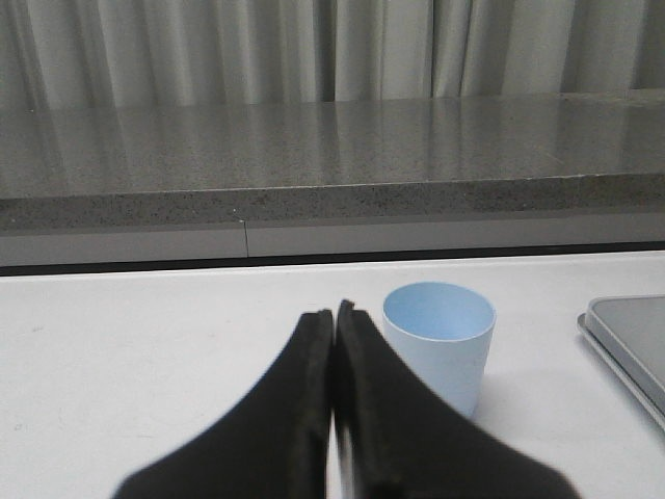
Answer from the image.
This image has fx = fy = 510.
dist the spot at (623,219) to the spot at (196,105) (cm) = 86.7
depth order the spot at (337,415) vs the spot at (4,416) - farther = spot at (4,416)
the spot at (356,213) z distance from camera (cm) = 56.9
the spot at (32,247)/the spot at (180,356) farther from lens = spot at (32,247)
estimated depth of the spot at (196,105) (cm) = 112.3
the spot at (623,219) depth from viewpoint (cm) = 59.0
the spot at (4,416) ↔ the spot at (356,213) distance (cm) = 36.4
the spot at (337,415) / the spot at (180,356) distance (cm) = 37.0
